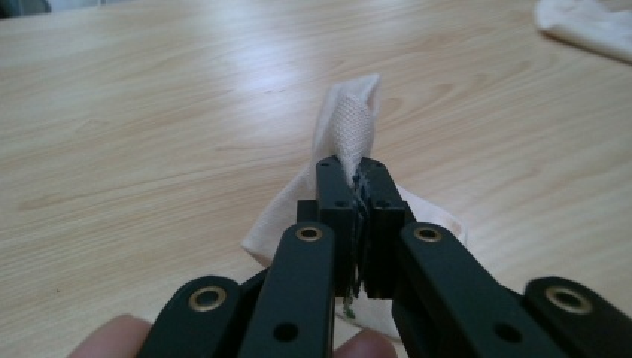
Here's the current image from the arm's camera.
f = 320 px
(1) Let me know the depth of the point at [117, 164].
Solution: Depth: 20.3 cm.
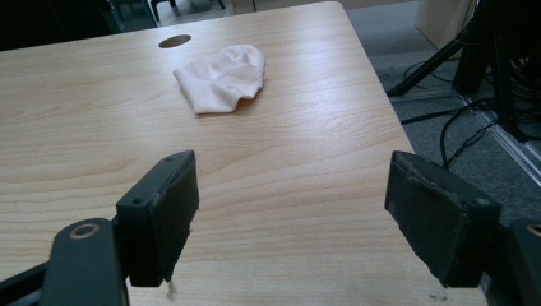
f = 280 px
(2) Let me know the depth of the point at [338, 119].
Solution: Depth: 21.0 cm.
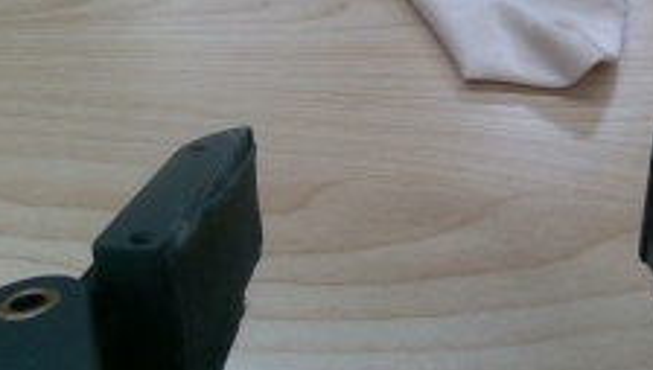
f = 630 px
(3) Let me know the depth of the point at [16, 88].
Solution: Depth: 25.1 cm.
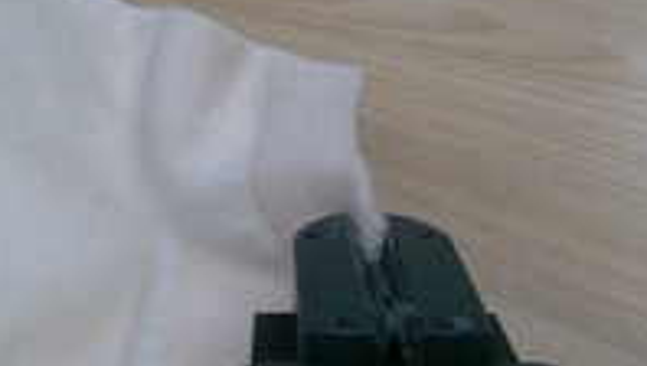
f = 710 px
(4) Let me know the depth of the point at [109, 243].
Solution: Depth: 14.7 cm.
